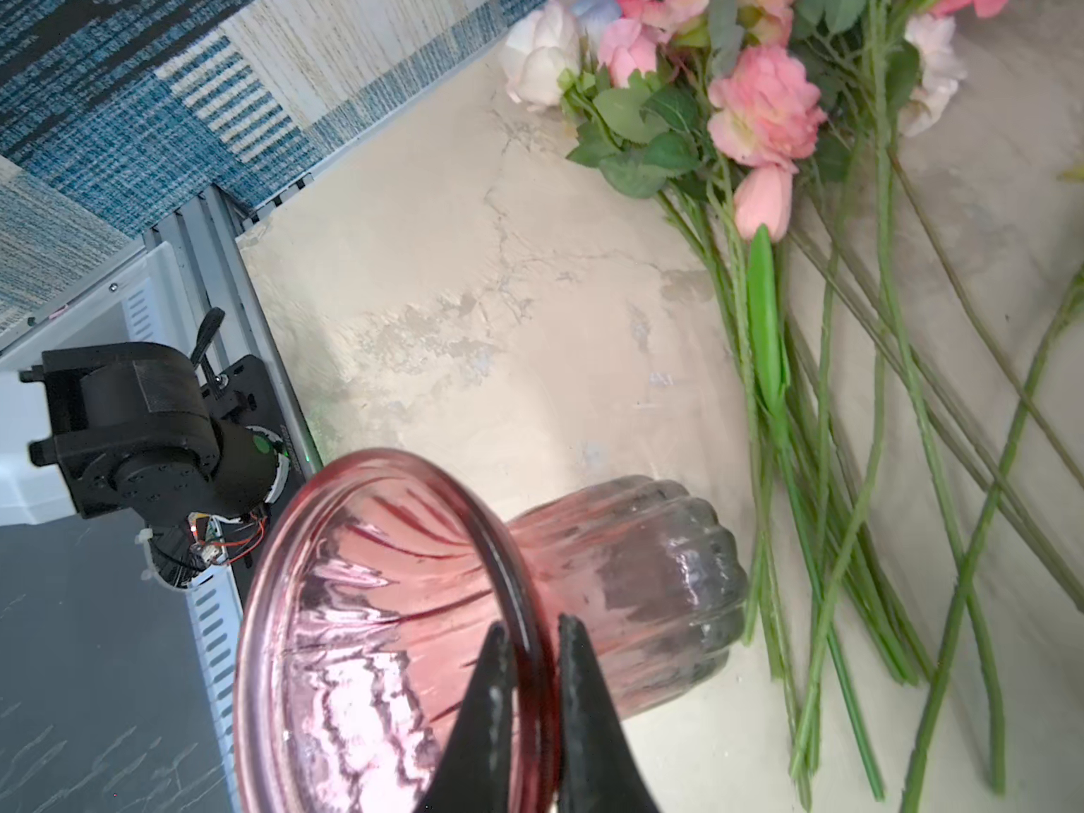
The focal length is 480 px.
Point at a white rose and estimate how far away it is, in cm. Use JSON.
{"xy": [539, 52], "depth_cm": 34.7}
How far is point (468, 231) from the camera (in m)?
0.41
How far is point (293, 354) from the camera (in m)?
0.41
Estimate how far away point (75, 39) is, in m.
0.38
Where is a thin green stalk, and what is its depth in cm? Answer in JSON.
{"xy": [878, 8], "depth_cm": 27.0}
